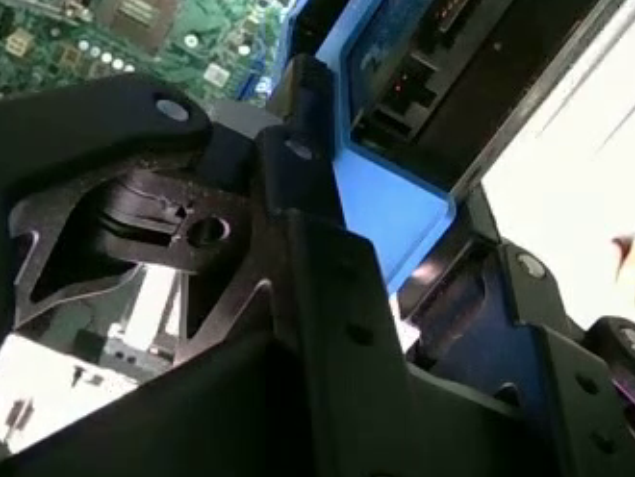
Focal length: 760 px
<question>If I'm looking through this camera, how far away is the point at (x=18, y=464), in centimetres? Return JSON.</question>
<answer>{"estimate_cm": 6.3}</answer>
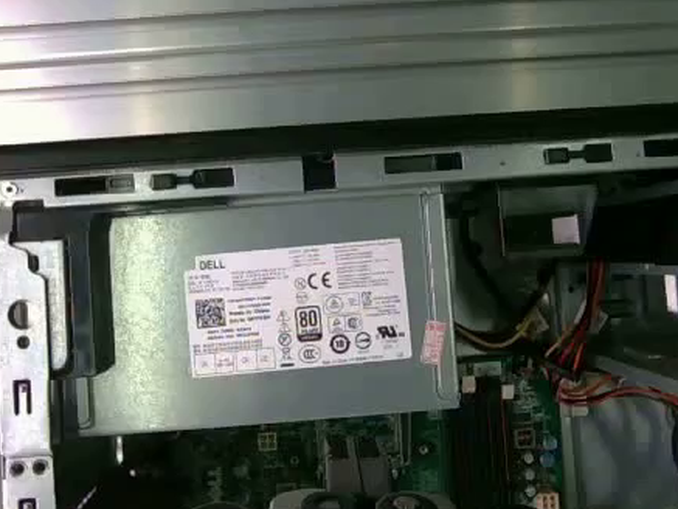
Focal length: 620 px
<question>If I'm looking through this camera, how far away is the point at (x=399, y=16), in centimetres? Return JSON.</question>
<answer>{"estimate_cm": 38.0}</answer>
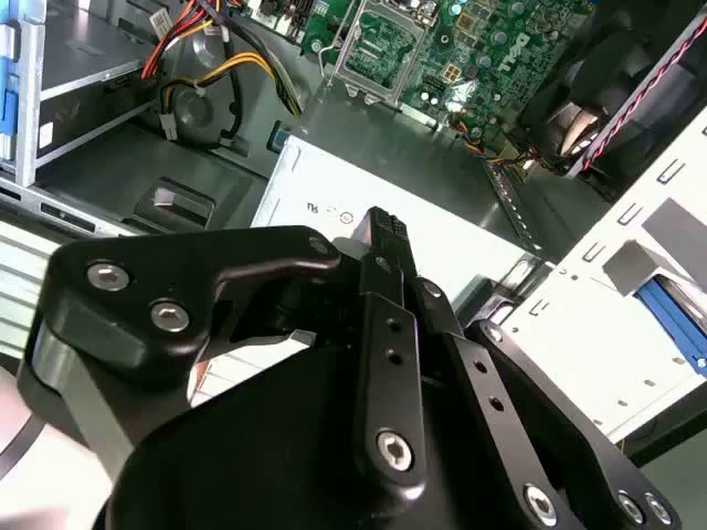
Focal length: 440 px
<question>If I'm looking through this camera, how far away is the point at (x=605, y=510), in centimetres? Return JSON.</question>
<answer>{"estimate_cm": 7.4}</answer>
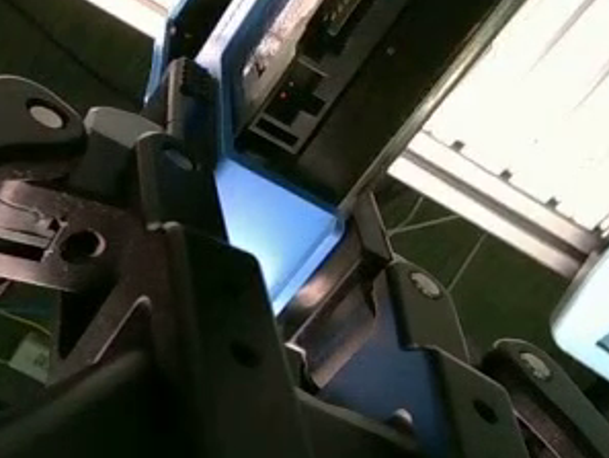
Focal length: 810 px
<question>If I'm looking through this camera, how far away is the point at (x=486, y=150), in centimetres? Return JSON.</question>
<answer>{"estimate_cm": 54.1}</answer>
